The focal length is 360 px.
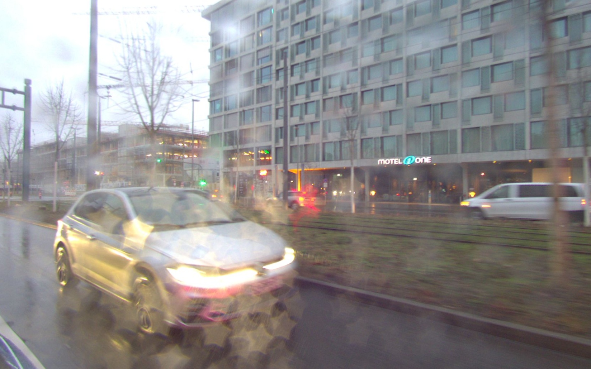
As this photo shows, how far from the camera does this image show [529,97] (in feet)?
103

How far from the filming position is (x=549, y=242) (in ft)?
26.7

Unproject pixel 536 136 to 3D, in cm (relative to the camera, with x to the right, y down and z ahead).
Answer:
(2107, -411, 3106)

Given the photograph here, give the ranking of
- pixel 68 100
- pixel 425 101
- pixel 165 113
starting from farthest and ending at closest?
pixel 425 101 > pixel 68 100 > pixel 165 113

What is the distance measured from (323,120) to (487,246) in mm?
39661

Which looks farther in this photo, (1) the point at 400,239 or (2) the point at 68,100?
(2) the point at 68,100

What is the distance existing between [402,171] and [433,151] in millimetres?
5027

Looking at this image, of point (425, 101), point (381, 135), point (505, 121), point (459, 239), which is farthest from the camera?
point (381, 135)

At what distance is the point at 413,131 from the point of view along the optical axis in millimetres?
38372

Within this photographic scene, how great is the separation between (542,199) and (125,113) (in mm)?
16367

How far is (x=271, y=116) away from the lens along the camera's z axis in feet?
173

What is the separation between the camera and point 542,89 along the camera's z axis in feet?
102

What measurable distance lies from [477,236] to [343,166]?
35.3 m

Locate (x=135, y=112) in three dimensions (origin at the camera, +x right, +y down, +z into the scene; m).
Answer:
(-4.71, -2.08, 10.56)

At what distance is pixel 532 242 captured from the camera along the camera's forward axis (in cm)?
826

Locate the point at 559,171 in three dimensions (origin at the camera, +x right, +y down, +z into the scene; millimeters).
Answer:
(23531, -1152, 31667)

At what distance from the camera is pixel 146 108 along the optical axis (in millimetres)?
11079

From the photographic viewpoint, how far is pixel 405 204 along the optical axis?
4074cm

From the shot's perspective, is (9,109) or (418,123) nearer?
(9,109)

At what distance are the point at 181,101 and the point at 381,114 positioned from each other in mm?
33065

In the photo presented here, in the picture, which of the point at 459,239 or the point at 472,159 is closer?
the point at 459,239

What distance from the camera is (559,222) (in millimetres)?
14868

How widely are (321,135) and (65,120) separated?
3237cm
